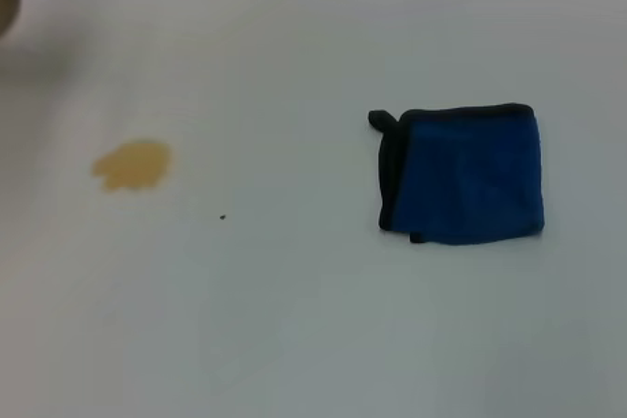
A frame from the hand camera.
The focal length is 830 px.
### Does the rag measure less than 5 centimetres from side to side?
no

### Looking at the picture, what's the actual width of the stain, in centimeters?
5.8 centimetres

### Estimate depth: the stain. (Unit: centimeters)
61.6 centimetres

